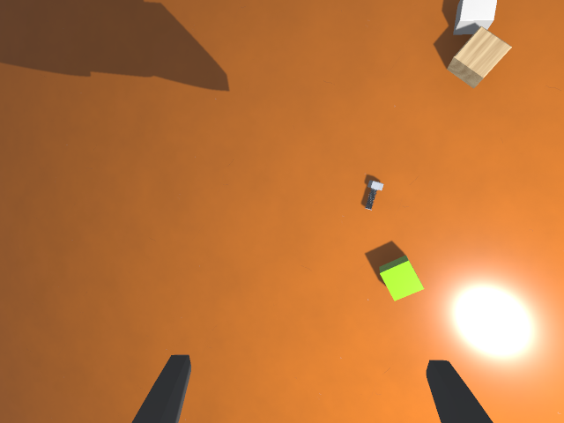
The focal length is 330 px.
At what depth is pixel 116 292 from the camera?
540 millimetres

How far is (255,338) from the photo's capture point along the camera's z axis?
1.553 feet

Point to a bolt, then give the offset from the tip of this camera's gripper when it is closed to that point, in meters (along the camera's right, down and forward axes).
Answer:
[373,192], offset (0.103, -0.089, 0.266)

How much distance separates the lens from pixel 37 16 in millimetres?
558

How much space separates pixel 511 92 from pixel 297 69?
25.5 cm

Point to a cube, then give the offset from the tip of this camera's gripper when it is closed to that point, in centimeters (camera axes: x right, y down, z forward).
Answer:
(400, 278), offset (12.7, 1.2, 23.7)

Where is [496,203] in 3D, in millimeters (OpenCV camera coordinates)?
(250, -10, 379)

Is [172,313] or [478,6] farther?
[172,313]

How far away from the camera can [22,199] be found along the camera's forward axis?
589 mm

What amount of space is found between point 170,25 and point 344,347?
528 millimetres

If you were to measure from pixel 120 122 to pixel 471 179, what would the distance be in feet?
1.680

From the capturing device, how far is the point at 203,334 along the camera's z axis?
0.497 m

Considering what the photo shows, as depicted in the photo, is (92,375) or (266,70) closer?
(266,70)

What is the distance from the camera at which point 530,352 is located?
37.6 centimetres

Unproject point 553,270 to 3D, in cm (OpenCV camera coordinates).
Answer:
(30.6, 6.7, 36.6)

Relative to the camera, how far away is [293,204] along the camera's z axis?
0.447 m

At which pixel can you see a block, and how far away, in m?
(478, 56), 0.343 m

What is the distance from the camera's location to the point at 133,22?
505 mm

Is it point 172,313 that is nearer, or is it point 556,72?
point 556,72

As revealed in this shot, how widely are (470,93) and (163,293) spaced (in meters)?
0.505
